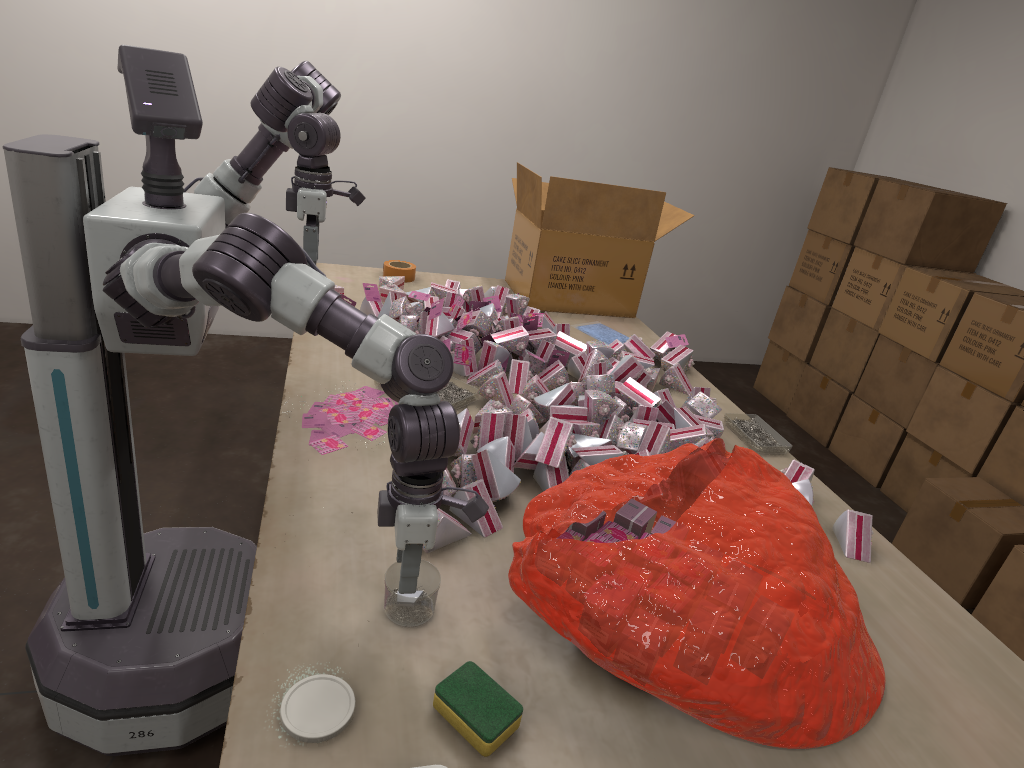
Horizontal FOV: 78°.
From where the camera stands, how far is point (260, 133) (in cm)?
128.8

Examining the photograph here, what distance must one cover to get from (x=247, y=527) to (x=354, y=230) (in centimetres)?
177.0

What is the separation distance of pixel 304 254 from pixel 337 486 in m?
0.519

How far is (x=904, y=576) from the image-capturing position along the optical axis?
3.840 feet

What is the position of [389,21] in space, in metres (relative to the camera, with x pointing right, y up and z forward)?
(-0.567, 1.677, 2.936)

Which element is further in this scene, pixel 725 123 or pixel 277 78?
pixel 725 123

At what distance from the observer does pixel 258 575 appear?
921mm

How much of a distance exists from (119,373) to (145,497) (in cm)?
106.0

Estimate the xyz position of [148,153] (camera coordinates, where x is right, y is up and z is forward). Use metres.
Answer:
(-0.620, 0.393, 1.082)

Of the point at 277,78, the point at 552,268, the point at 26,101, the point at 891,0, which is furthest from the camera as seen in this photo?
the point at 891,0

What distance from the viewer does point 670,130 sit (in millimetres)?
3472

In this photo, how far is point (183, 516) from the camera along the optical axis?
2.093 m

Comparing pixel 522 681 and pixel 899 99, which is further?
pixel 899 99

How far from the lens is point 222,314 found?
3357 millimetres

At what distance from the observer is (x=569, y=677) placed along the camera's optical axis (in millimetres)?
848

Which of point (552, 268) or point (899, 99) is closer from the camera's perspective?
point (552, 268)

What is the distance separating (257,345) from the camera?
3351mm

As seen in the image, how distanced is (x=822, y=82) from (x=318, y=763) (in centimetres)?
404.6

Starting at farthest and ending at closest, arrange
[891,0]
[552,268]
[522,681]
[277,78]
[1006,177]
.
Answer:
[891,0], [1006,177], [552,268], [277,78], [522,681]

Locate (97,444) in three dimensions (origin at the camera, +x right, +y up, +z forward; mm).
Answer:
(-787, -115, 1205)

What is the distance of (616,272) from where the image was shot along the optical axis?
2227 millimetres

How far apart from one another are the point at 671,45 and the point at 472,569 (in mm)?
3177

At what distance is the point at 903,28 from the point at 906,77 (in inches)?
10.88
